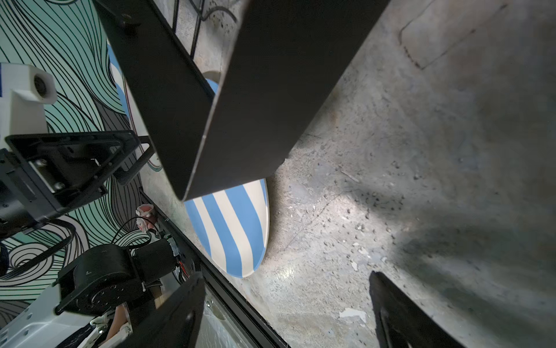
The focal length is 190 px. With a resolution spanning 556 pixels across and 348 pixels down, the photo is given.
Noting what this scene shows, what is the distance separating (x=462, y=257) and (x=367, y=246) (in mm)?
42

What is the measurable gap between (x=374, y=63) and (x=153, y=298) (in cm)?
13.4

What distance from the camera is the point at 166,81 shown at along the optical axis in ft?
0.42

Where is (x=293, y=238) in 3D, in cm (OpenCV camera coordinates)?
(0.6, 5.0, 15.6)

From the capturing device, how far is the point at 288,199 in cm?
15.1

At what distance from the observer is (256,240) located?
0.596 ft

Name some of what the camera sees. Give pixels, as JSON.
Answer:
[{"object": "dish rack", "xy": [240, 90]}]

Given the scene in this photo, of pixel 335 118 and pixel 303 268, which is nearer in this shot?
pixel 335 118

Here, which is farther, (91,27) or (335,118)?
(91,27)

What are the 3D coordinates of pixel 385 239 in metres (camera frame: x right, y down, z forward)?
(0.054, 0.035, 0.105)

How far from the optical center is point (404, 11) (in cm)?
8.0

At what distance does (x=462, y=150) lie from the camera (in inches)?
3.03

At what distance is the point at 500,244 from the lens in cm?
7.5

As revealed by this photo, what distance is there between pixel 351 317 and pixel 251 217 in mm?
105

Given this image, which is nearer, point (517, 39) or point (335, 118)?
point (517, 39)

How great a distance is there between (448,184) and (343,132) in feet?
0.17

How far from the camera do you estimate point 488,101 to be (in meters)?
0.07

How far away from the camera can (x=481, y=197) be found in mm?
76
